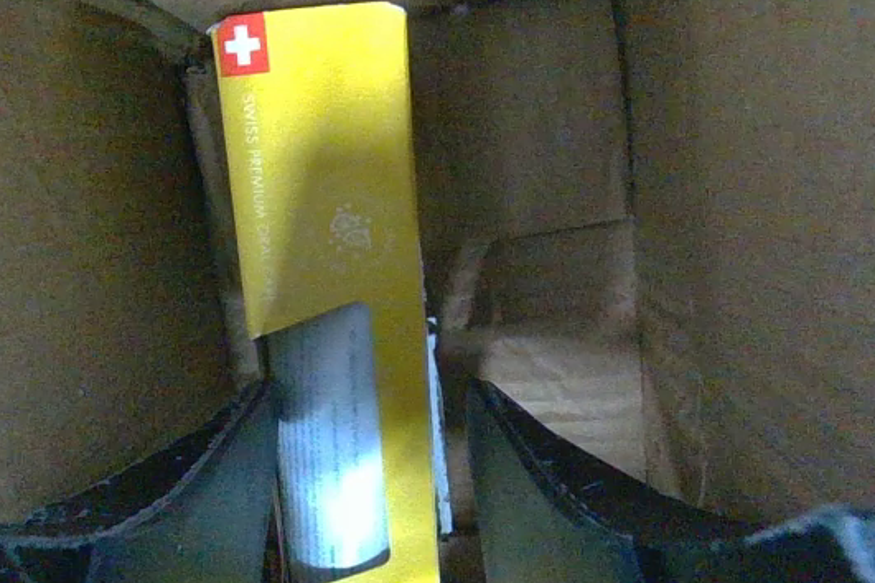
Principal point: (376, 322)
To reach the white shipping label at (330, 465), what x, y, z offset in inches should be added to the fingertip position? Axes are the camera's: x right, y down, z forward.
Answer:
-0.3, 0.8, 0.0
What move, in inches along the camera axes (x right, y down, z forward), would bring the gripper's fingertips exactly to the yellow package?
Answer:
-0.4, -2.6, -0.4
